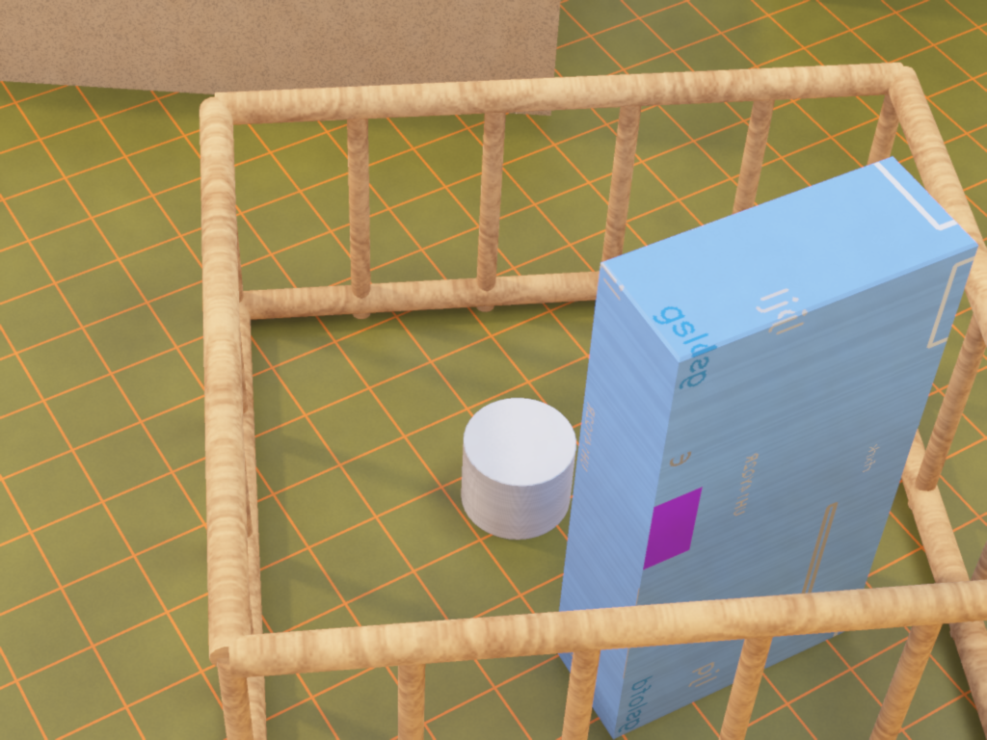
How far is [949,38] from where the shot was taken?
0.849 meters

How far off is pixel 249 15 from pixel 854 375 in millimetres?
360

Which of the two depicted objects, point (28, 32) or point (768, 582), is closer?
point (768, 582)

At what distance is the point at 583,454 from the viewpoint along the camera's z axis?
0.541 metres

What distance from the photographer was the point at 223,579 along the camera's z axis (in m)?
0.503

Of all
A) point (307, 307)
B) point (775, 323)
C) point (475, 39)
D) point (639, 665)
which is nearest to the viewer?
point (775, 323)

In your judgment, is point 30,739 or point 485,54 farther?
point 485,54

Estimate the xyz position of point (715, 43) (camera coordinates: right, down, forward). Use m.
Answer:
(0.101, -0.148, 0.840)

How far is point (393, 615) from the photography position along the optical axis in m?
0.631

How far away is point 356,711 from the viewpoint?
606mm

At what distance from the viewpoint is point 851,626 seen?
1.665 feet

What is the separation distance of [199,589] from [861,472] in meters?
0.230

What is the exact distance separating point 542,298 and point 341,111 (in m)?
0.125

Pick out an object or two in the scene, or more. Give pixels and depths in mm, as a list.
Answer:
- box (754,415): 499 mm

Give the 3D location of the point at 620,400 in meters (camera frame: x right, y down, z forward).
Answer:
(0.034, 0.008, 0.503)

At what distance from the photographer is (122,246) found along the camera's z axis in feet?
2.431

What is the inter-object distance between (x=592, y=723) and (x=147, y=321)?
0.239 meters

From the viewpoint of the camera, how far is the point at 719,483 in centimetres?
51.6
